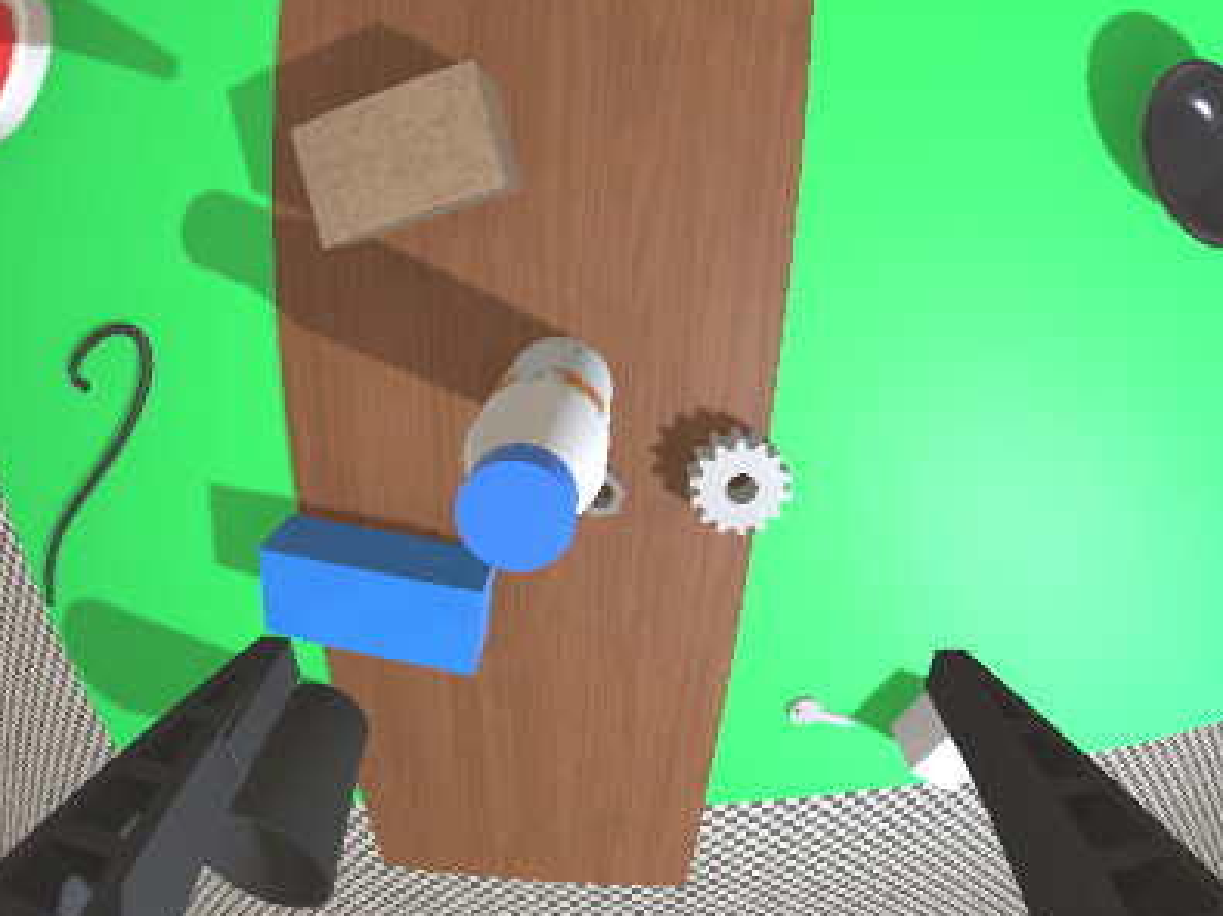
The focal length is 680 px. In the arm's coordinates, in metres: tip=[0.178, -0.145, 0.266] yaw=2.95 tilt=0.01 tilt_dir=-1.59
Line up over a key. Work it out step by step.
Key: at (812, 713)
Where the gripper would land: (619, 360)
Error right in the picture ≈ 0.111 m
Error up in the picture ≈ -0.190 m
Picture right, in the arm's axes = (cos(yaw), sin(yaw)) = (cos(2.95), sin(2.95)) = (-0.982, 0.190)
Picture up, in the arm's axes = (-sin(yaw), cos(yaw)) = (-0.190, -0.982)
Move = error right · picture right + error up · picture up = 0.111 · (-0.982, 0.190) + (-0.190) · (-0.190, -0.982) = (-0.073, 0.208) m
New position = tip + move = (0.178, -0.145) + (-0.073, 0.208) = (0.105, 0.063) m
Distance to move = √((-0.073)² + 0.208²) = 0.220 m
Lined up before moving (within 0.02 m)? 0.220 ≥ 0.02, so no
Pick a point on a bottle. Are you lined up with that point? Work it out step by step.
Bottle: at (524, 478)
Where the gripper would land: (619, 360)
Error right in the picture ≈ -0.022 m
Error up in the picture ≈ -0.001 m
Picture right, in the arm's axes = (cos(yaw), sin(yaw)) = (cos(2.95), sin(2.95)) = (-0.982, 0.190)
Picture up, in the arm's axes = (-sin(yaw), cos(yaw)) = (-0.190, -0.982)
Move = error right · picture right + error up · picture up = -0.022 · (-0.982, 0.190) + (-0.001) · (-0.190, -0.982) = (0.022, -0.003) m
New position = tip + move = (0.178, -0.145) + (0.022, -0.003) = (0.200, -0.148) m
Distance to move = √(0.022² + (-0.003)²) = 0.022 m
Lined up (within 0.02 m)? 0.022 ≥ 0.02, so no
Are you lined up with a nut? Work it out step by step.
Nut: at (614, 499)
Where the gripper would land: (619, 360)
Error right in the picture ≈ -0.001 m
Error up in the picture ≈ -0.059 m
Picture right, in the arm's axes = (cos(yaw), sin(yaw)) = (cos(2.95), sin(2.95)) = (-0.982, 0.190)
Picture up, in the arm's axes = (-sin(yaw), cos(yaw)) = (-0.190, -0.982)
Move = error right · picture right + error up · picture up = -0.001 · (-0.982, 0.190) + (-0.059) · (-0.190, -0.982) = (0.012, 0.058) m
New position = tip + move = (0.178, -0.145) + (0.012, 0.058) = (0.190, -0.087) m
Distance to move = √(0.012² + 0.058²) = 0.059 m
Lined up (within 0.02 m)? 0.059 ≥ 0.02, so no
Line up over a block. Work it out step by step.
Block: at (376, 592)
Where the gripper would land: (619, 360)
Error right in the picture ≈ -0.104 m
Error up in the picture ≈ -0.093 m
Picture right, in the arm's axes = (cos(yaw), sin(yaw)) = (cos(2.95), sin(2.95)) = (-0.982, 0.190)
Picture up, in the arm's axes = (-sin(yaw), cos(yaw)) = (-0.190, -0.982)
Move = error right · picture right + error up · picture up = -0.104 · (-0.982, 0.190) + (-0.093) · (-0.190, -0.982) = (0.120, 0.072) m
New position = tip + move = (0.178, -0.145) + (0.120, 0.072) = (0.298, -0.073) m
Distance to move = √(0.120² + 0.072²) = 0.140 m
Lined up before moving (within 0.02 m)? 0.140 ≥ 0.02, so no
